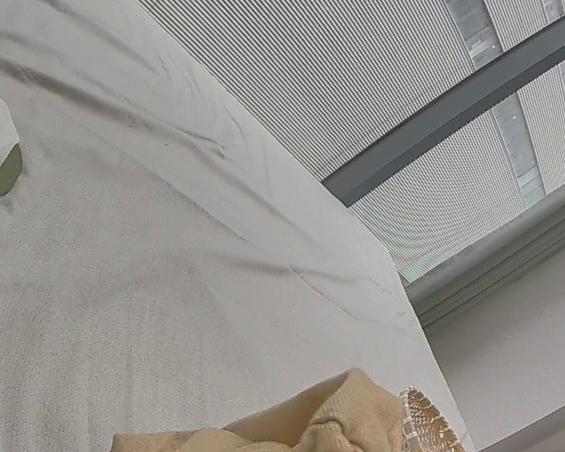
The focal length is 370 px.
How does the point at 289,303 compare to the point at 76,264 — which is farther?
the point at 289,303

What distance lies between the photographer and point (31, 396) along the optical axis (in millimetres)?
230

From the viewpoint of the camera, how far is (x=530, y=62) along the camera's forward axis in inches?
47.49

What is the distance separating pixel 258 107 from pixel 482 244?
49.90 inches

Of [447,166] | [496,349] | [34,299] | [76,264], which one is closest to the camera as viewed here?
[34,299]

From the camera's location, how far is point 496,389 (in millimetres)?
1638

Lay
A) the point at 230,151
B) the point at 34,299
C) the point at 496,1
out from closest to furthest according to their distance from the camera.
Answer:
the point at 34,299 → the point at 230,151 → the point at 496,1

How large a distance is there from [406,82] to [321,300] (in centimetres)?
100.6

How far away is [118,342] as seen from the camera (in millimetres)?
321

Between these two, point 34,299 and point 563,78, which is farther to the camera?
point 563,78

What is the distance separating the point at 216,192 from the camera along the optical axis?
647 mm

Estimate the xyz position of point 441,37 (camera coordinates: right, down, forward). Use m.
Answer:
(0.554, -0.708, 1.228)

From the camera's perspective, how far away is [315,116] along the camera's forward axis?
4.517 ft

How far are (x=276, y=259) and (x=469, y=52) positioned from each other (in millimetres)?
1194

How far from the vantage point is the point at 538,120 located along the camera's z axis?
137.2cm

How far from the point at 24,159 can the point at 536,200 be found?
202.9 centimetres

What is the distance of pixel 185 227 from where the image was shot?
1.687 ft

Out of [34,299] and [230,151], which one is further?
[230,151]

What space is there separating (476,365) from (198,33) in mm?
2002

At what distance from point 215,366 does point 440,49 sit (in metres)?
1.353

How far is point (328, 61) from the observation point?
124.5 cm

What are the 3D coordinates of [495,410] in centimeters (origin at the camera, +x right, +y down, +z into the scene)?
(108.7, 95.7, 159.0)

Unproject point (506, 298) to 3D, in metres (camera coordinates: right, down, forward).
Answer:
(1.260, 0.392, 1.841)
